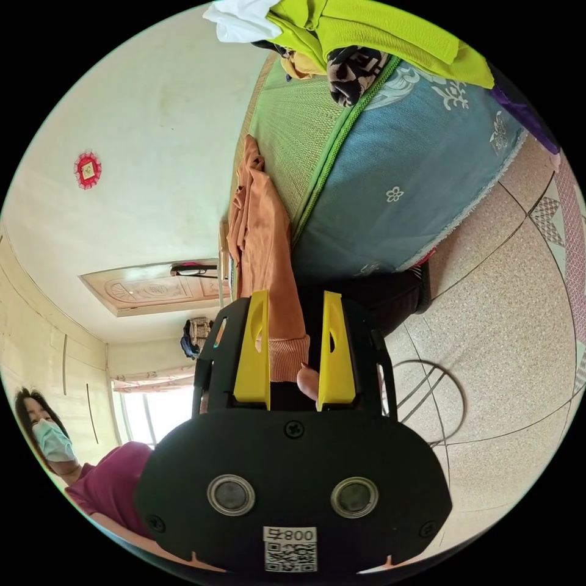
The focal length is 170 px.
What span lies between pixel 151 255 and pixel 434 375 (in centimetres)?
217.4

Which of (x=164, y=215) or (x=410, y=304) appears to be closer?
(x=410, y=304)

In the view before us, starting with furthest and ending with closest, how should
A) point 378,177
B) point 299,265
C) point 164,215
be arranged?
point 164,215
point 299,265
point 378,177

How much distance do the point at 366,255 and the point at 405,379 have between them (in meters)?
0.714

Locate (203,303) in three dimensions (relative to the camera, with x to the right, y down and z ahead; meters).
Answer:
(-1.422, 0.089, 2.404)

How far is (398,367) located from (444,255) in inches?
21.59

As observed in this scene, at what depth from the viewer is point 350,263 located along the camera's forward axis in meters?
0.316

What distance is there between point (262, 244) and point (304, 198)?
211 millimetres

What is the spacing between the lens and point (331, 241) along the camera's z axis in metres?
0.247

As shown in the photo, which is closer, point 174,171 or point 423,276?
point 423,276

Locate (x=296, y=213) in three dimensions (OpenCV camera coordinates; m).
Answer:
(0.002, -0.124, 0.236)

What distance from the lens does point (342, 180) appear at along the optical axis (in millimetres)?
167

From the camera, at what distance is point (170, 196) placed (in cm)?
86.8

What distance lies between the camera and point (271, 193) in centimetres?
29.2

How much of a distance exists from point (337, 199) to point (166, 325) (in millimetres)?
3427

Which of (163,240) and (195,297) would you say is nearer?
(163,240)

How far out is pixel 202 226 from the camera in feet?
3.906

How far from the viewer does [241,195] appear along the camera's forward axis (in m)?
0.501

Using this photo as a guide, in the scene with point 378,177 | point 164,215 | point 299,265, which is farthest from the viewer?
point 164,215

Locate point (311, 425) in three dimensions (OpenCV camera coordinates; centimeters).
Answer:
(0.5, 4.1, 4.5)

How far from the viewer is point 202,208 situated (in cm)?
105.5

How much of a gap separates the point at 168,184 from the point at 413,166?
1.321m

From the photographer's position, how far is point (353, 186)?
170mm
